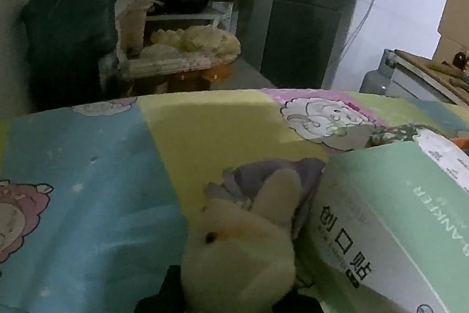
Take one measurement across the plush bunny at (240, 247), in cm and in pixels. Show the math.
Real size ≈ 3.9 cm
Edges: (187, 243), (293, 252)
Size in the image = √((293 - 187)² + (252 - 243)²) = 106 px
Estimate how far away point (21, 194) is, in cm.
16.0
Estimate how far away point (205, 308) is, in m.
0.094
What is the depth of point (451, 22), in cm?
103.9
